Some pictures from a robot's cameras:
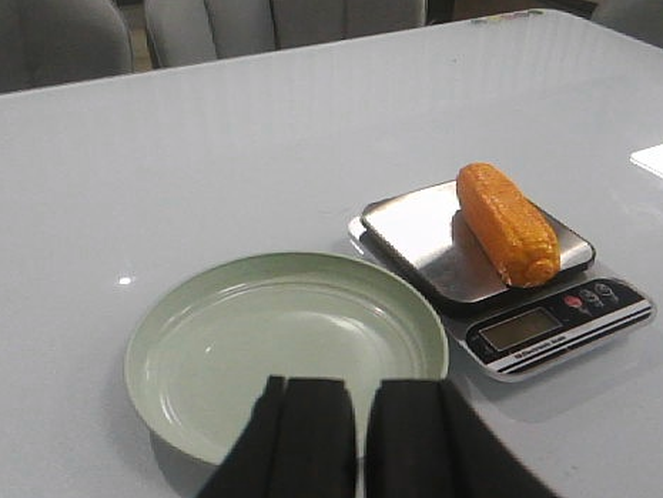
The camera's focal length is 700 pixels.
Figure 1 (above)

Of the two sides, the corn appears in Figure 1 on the right.
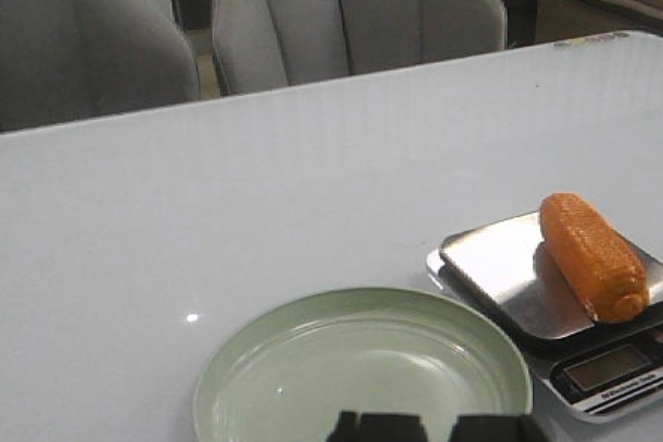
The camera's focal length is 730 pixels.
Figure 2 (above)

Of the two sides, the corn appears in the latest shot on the right.
